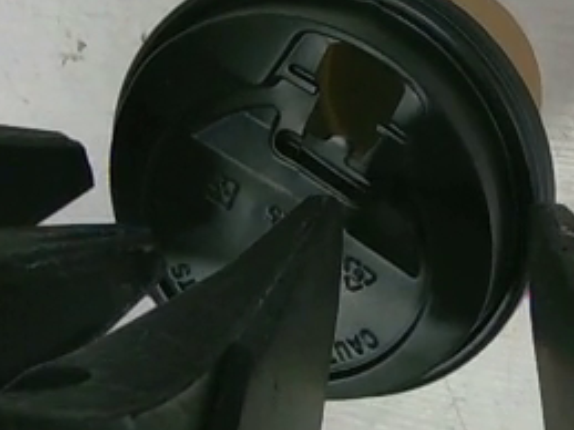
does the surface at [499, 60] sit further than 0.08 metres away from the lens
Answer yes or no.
Yes.
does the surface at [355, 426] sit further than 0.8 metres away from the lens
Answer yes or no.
No.
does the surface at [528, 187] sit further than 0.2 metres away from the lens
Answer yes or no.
No.
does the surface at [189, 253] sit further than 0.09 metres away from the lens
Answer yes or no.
Yes.
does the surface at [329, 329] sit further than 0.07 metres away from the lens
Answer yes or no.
Yes.
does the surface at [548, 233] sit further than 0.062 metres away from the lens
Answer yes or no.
Yes.
